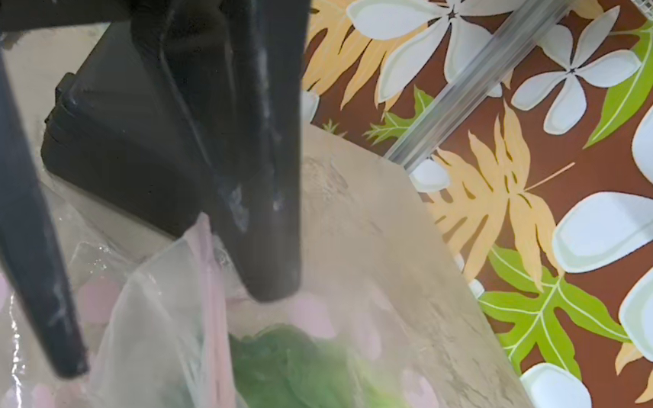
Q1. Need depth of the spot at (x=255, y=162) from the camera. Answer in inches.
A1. 3.5 inches

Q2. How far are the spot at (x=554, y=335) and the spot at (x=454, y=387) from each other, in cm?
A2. 19.5 centimeters

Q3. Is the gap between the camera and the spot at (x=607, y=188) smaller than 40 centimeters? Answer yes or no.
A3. no

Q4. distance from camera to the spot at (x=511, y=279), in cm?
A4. 71.8 centimeters

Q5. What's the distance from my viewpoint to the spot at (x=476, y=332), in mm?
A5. 631 millimeters

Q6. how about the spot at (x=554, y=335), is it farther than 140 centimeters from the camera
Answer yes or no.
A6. no

